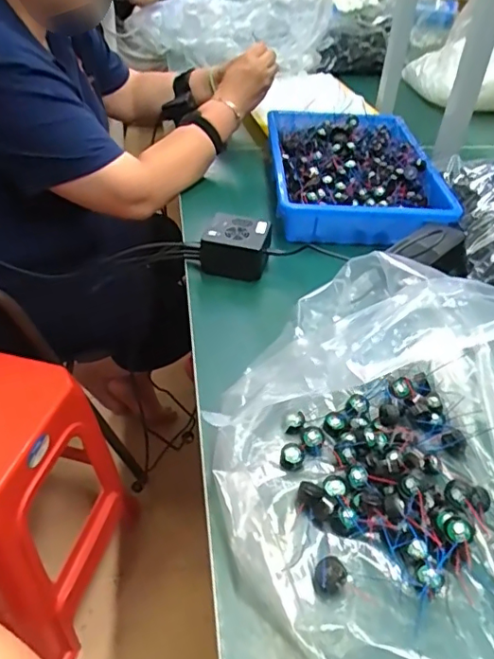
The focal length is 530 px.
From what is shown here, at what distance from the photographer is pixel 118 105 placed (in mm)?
1235

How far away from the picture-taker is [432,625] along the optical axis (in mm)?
356

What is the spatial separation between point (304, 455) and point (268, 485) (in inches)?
1.61

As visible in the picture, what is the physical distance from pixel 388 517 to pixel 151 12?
6.040 feet

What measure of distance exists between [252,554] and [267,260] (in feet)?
1.30

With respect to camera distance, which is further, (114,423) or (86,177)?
(114,423)

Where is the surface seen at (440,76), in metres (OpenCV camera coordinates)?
(0.453, -0.593, 1.235)

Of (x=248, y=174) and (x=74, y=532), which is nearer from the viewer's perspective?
(x=248, y=174)

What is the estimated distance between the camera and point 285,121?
37.40 inches

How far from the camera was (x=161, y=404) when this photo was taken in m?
1.47

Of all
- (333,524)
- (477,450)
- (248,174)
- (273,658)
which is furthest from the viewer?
(248,174)

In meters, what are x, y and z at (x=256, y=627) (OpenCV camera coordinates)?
(0.007, 0.202, 0.358)

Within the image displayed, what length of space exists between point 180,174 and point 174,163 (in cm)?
2.4

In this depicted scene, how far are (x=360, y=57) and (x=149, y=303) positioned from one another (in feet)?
3.32

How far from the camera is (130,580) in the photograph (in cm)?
114.7

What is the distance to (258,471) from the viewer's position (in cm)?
43.9

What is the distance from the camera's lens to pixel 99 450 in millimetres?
1034

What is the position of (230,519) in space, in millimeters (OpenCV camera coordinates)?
(-12, 143, 396)

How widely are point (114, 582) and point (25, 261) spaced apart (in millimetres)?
714

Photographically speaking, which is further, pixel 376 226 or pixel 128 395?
pixel 128 395

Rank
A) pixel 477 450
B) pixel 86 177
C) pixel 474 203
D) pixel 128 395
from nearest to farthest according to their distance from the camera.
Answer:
pixel 477 450 → pixel 474 203 → pixel 86 177 → pixel 128 395

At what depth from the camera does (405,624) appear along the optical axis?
357 mm

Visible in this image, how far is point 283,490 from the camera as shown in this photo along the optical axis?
442 mm
